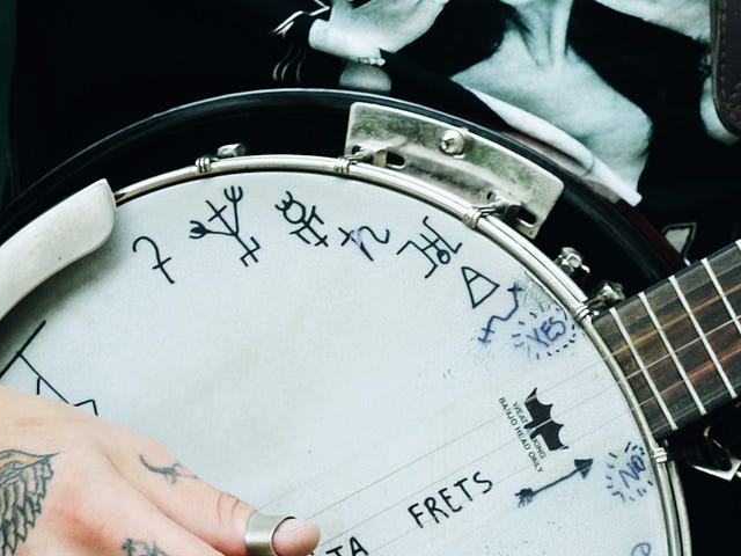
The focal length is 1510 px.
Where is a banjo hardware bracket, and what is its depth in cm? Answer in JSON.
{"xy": [454, 163], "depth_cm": 56.2}
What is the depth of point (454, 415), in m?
0.564
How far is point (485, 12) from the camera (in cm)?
61.2
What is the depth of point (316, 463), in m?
0.577
